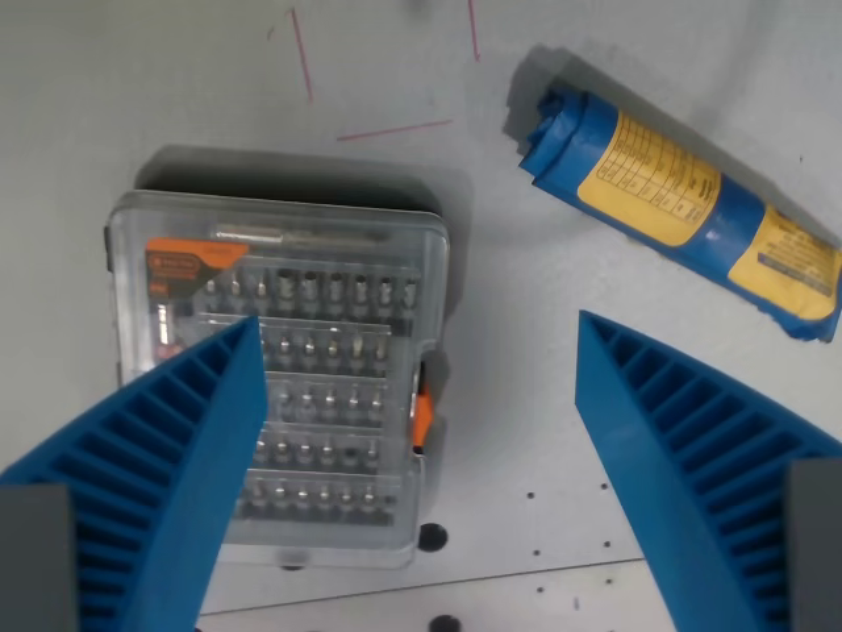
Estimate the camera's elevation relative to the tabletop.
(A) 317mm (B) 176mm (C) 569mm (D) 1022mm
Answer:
(A) 317mm
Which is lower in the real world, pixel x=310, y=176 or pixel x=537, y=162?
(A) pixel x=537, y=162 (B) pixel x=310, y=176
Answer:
(B) pixel x=310, y=176
